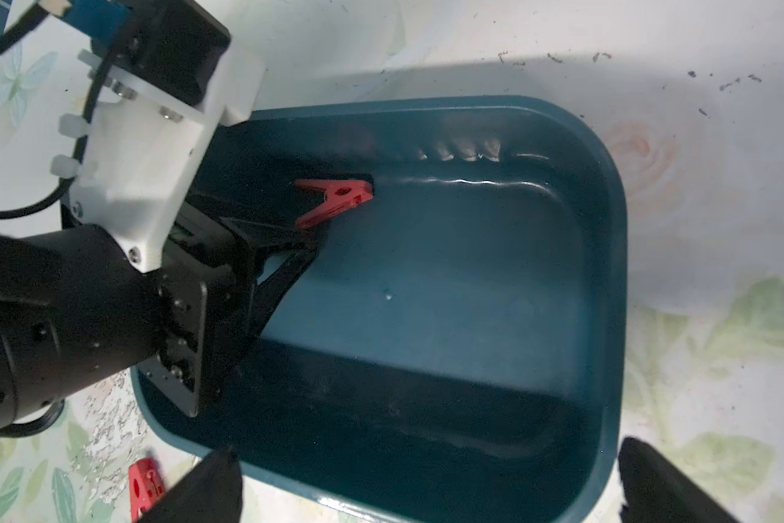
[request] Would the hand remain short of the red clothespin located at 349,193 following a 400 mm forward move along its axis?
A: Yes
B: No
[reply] B: No
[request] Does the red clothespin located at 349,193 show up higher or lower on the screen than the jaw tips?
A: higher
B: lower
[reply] A: higher
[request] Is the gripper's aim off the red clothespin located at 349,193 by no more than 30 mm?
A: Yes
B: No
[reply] B: No
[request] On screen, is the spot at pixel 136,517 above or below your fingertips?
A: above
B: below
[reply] B: below
